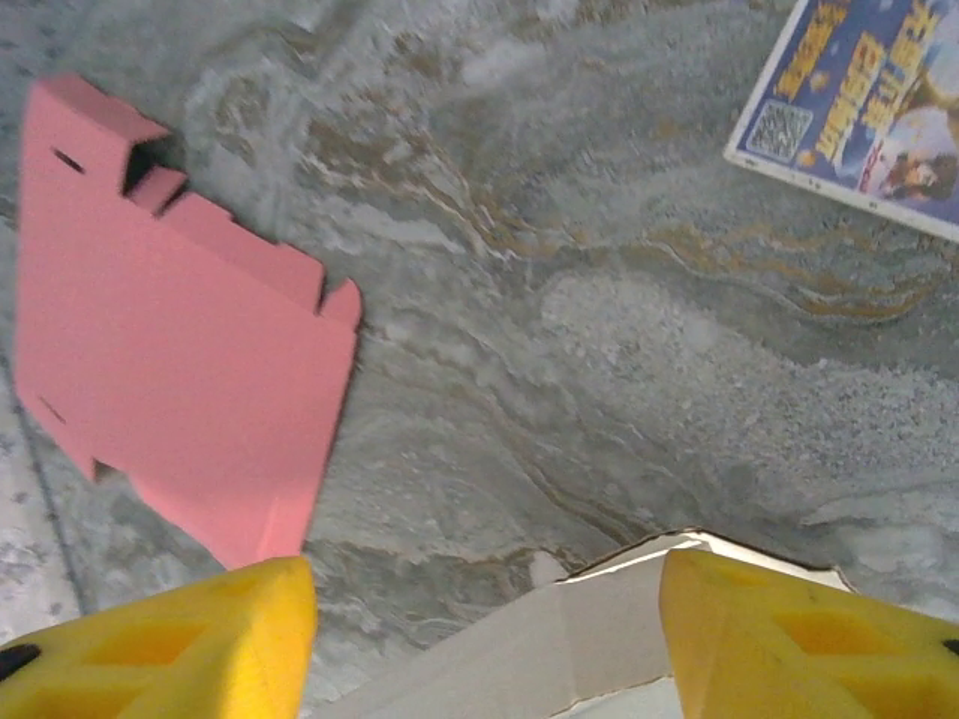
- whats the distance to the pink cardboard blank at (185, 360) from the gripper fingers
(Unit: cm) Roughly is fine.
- 33 cm.
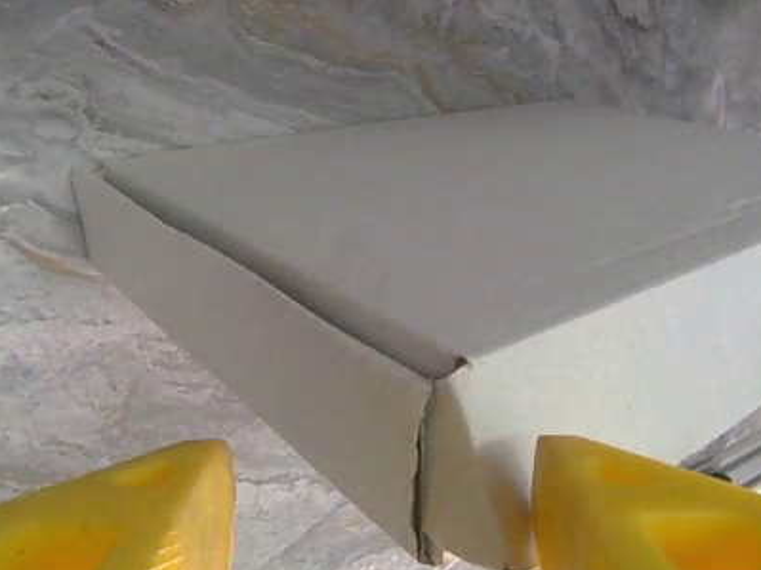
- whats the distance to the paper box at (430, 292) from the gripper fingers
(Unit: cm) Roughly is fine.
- 3 cm.
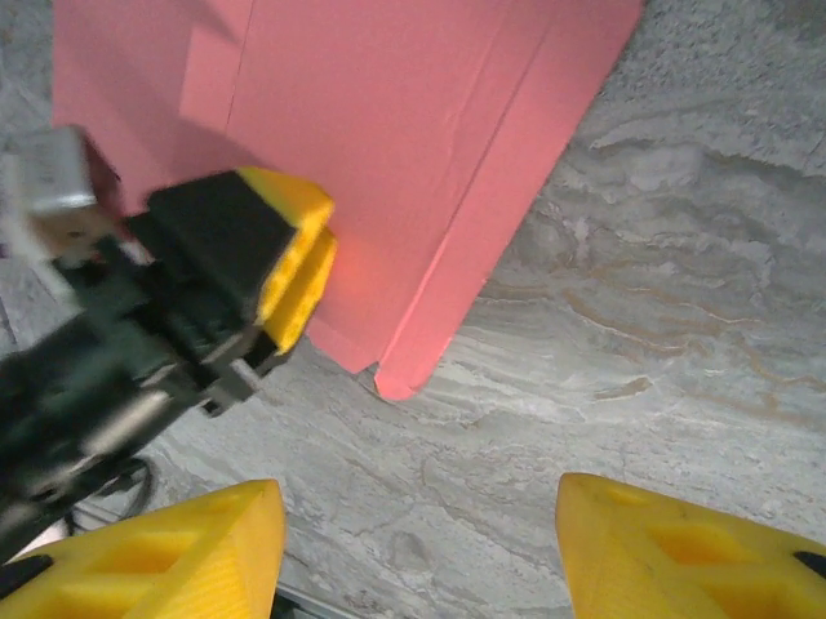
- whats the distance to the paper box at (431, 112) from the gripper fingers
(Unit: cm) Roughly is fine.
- 17 cm.
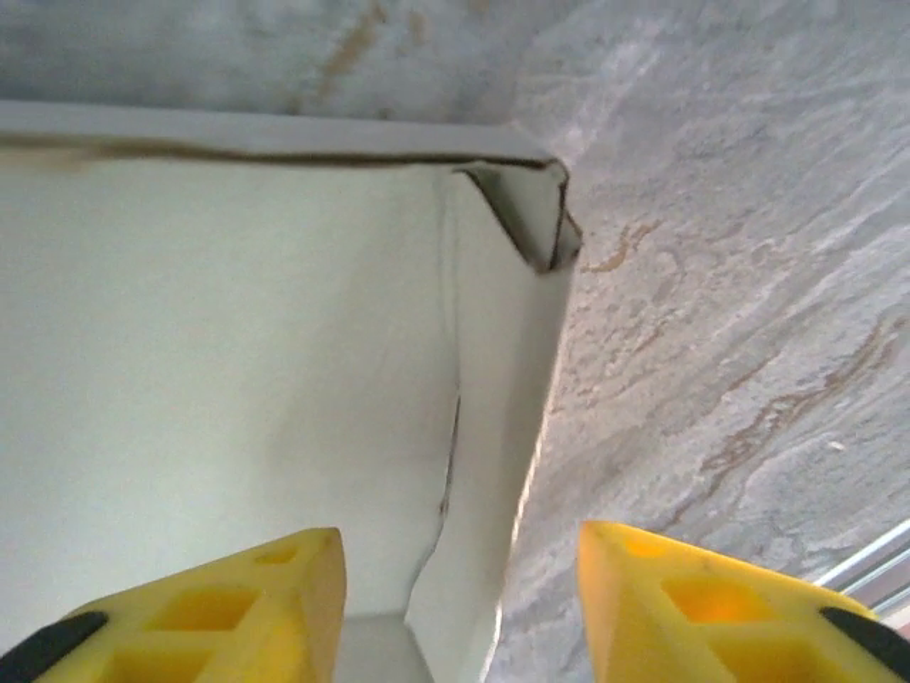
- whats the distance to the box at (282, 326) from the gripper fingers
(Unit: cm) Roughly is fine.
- 5 cm.
